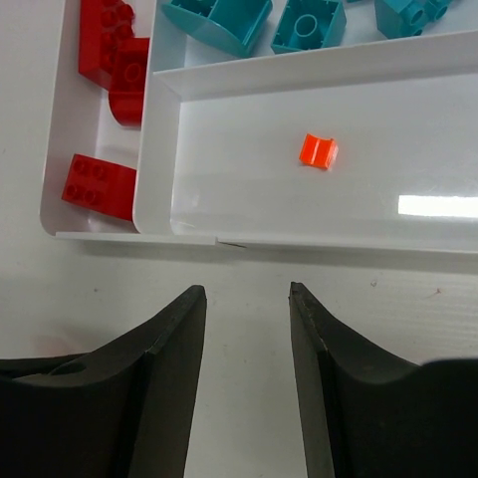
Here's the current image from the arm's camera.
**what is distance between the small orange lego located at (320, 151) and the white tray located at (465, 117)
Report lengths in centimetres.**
7.7 centimetres

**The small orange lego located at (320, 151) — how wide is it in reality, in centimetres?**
2.0 centimetres

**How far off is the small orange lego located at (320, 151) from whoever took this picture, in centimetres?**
22.4 centimetres

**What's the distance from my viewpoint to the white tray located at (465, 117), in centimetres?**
20.3 centimetres

